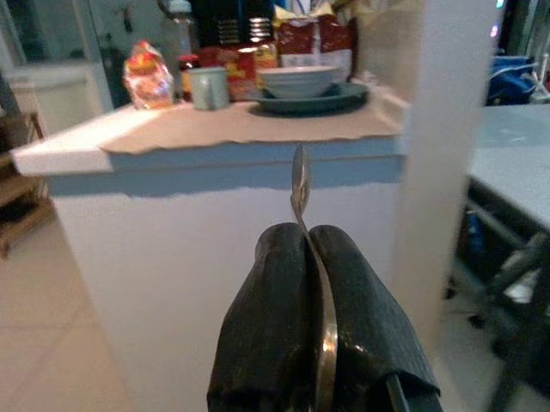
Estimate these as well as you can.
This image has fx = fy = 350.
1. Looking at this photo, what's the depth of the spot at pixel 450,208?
20.2 inches.
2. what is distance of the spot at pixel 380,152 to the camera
18.4 inches.
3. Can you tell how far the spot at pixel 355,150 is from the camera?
18.2 inches.
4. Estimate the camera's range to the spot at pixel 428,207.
20.1 inches.
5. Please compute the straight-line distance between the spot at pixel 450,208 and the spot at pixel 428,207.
1.3 inches.
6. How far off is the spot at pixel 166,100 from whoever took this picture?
29.2 inches.
